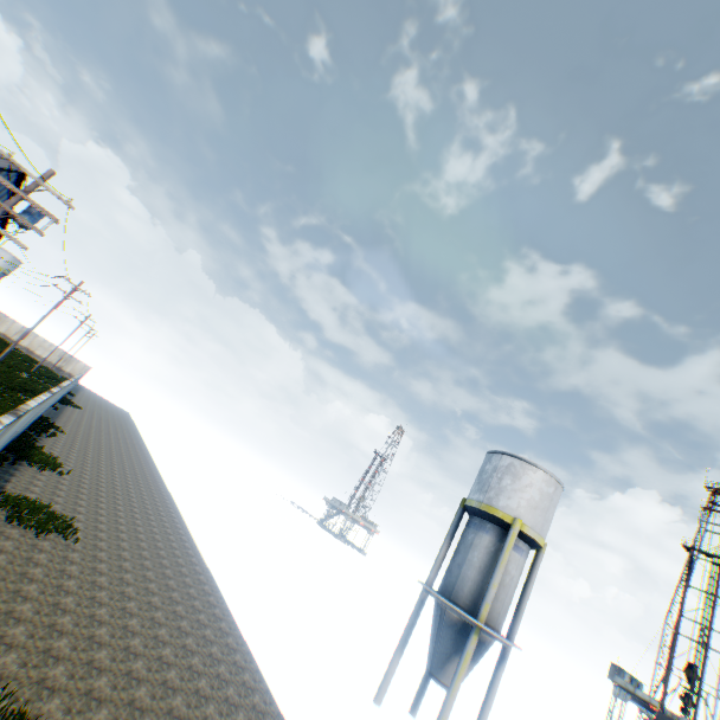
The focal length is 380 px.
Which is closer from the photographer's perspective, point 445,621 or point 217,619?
point 217,619

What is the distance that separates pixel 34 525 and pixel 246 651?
8.73m

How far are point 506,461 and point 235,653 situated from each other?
1432 cm

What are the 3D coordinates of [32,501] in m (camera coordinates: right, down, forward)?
(-11.99, 5.20, 14.26)

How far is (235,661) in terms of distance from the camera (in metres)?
13.2

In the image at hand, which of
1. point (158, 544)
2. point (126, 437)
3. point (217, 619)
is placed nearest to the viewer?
point (217, 619)

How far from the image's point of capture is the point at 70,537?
14.5m

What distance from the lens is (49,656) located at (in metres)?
8.72

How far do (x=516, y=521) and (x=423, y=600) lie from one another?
6005 millimetres

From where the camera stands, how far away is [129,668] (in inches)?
389

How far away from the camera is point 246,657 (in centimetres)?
1391

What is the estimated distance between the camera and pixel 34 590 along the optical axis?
1054 cm

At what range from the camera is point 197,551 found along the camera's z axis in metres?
21.9

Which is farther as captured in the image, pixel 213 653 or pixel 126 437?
pixel 126 437

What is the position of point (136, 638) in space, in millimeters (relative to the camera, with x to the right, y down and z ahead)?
(-6399, 8043, 11174)

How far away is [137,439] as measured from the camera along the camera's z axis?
49.9 metres

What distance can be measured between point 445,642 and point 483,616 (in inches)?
90.1

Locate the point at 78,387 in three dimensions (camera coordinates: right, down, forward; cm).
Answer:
(-4815, 479, 6633)

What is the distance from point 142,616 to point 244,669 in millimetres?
3863

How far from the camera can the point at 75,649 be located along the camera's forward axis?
9389 millimetres

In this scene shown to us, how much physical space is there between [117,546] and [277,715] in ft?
30.7

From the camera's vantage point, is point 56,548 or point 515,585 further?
point 515,585

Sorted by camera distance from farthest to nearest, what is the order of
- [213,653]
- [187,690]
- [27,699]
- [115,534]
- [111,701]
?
1. [115,534]
2. [213,653]
3. [187,690]
4. [111,701]
5. [27,699]
